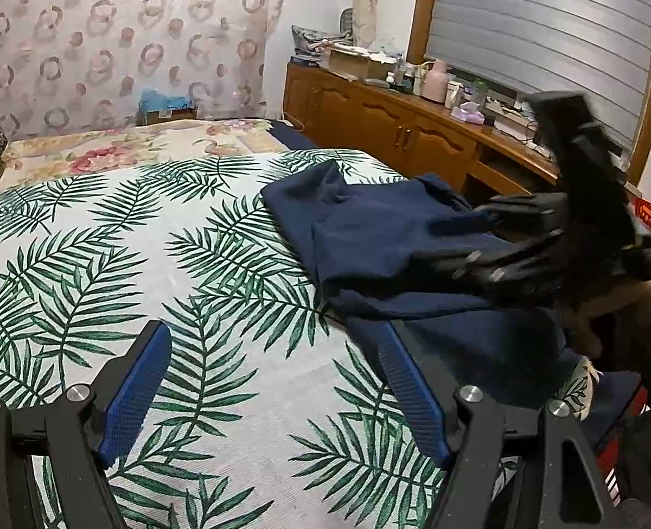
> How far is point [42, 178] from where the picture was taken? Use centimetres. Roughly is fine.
72 cm
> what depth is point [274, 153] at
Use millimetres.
459 mm
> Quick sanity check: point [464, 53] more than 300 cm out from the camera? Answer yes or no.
No
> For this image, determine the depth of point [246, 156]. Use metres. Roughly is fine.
0.44 m
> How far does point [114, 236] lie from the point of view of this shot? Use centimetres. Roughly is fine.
25 cm
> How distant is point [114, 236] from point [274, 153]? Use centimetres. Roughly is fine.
27 cm
